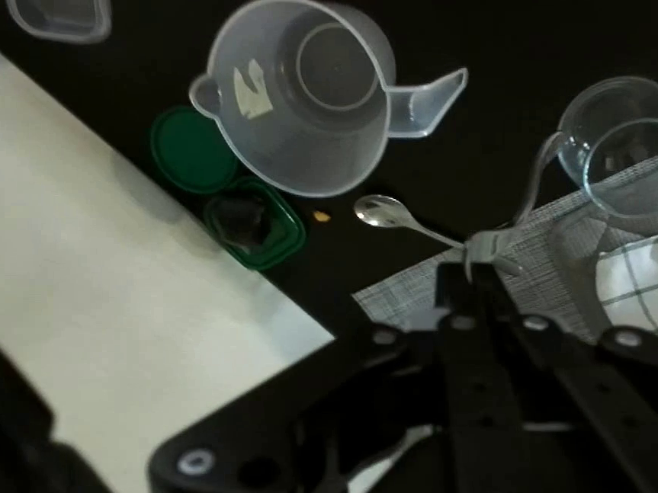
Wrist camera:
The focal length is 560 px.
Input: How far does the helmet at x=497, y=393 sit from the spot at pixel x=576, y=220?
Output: not in this picture
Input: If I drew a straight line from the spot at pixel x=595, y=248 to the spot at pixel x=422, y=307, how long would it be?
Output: about 18.0 cm
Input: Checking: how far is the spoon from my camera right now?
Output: about 52.7 cm
